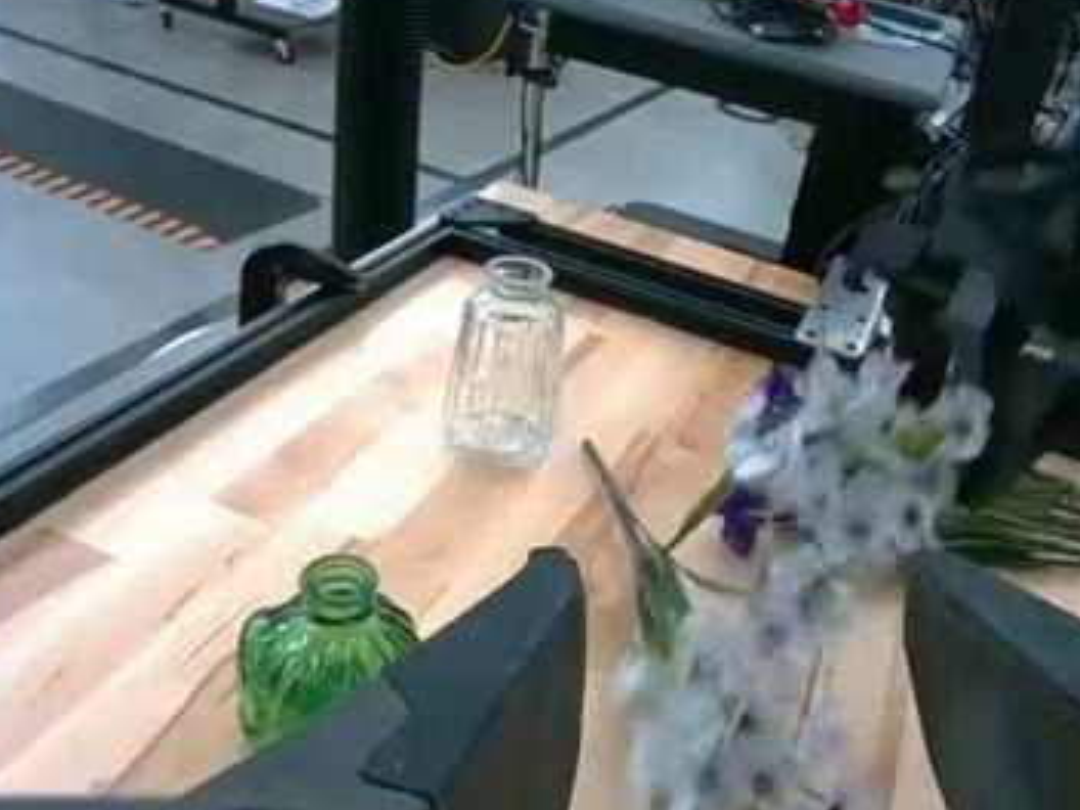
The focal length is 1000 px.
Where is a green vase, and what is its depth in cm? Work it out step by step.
Position in the image: (326, 639)
Opposite edges: (239, 699), (379, 594)
Apparent span = √((379 - 239)² + (699 - 594)²) = 175 px
Real span ≈ 6.3 cm
Distance = focal length × real span / apparent span = 1000 × 6.3 / 175 = 36.0 cm
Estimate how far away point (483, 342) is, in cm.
53.2
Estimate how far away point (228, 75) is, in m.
3.776
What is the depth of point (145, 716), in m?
0.380
